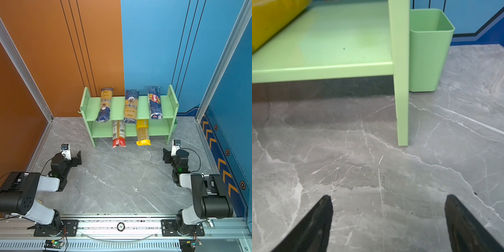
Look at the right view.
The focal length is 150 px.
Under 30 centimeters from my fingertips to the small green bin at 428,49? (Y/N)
Y
